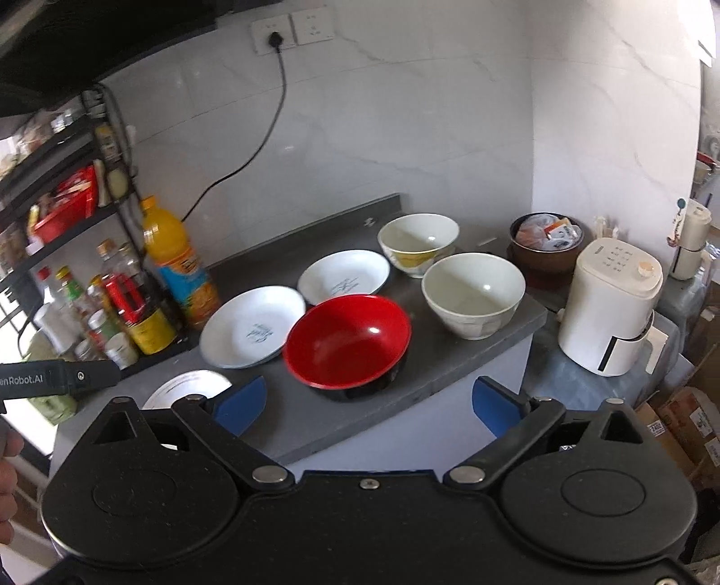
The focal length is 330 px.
(1) Estimate the camera's range to point (627, 196).
Solution: 74.0 cm.
(2) Tell me how far into the scene point (481, 243) sits, measured from the camera.
Solution: 111.9 cm.
(3) Would you say point (152, 443) or point (258, 434) is farther from the camera?
Solution: Point (258, 434).
